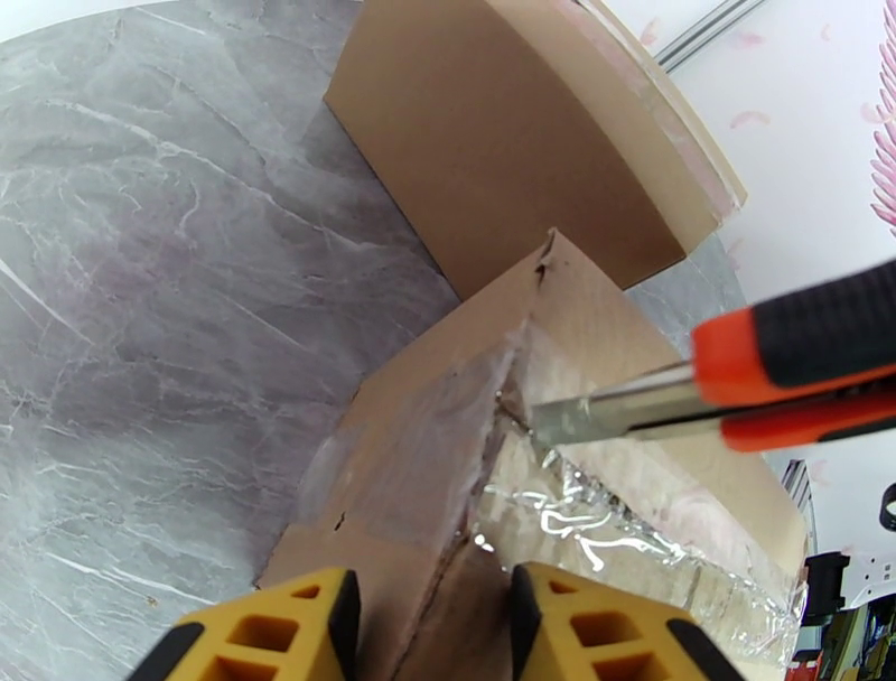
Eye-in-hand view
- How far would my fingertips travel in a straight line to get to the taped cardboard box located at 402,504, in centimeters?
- 2.2 cm
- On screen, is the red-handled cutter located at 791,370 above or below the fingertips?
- above
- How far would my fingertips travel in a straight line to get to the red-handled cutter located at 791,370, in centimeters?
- 7.6 cm
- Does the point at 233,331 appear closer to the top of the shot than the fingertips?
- yes
